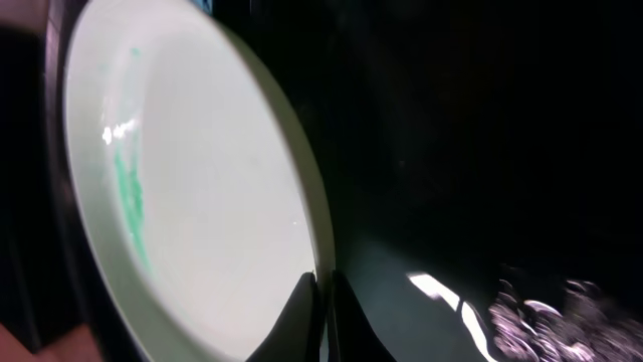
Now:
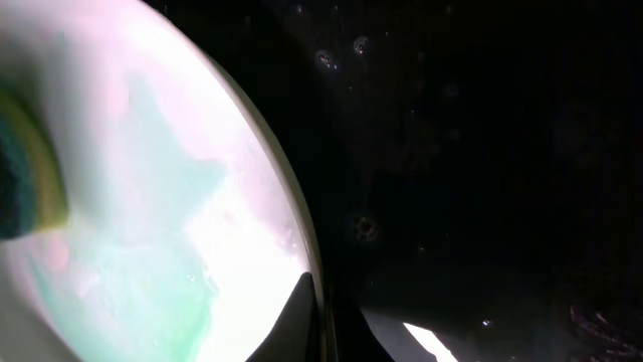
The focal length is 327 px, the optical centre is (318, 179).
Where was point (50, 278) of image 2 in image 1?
[128, 226]
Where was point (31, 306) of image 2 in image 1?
[119, 250]
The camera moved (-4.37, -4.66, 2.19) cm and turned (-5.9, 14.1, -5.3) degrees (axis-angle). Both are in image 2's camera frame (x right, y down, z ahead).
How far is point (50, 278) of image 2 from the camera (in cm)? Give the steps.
Same point in image 1: (128, 226)
Lens distortion: small
Without the rotation = (128, 226) rotated by (5.9, -14.1, 5.3) degrees = (-1, 173)
Parallax in y = 173 - 278 = -105 px
Pixels from centre = 173 - 179 = -6 px
Depth = (focal length * move down - pixels from centre * move ahead) / parallax = (327 * (-4.66) - (-6) * 2.19) / (-105) = (-1523.82 - (-13.14)) / (-105) = -1510.68 / (-105) = 14.4 cm
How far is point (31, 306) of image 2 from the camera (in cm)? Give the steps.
Same point in image 1: (119, 250)
Lens distortion: small
Without the rotation = (119, 250) rotated by (5.9, -14.1, 5.3) degrees = (-15, 200)
Parallax in y = 200 - 306 = -106 px
Pixels from centre = 200 - 179 = 21 px
Depth = (focal length * move down - pixels from centre * move ahead) / parallax = (327 * (-4.66) - 21 * 2.19) / (-106) = (-1523.82 - 45.99) / (-106) = -1569.81 / (-106) = 14.8 cm
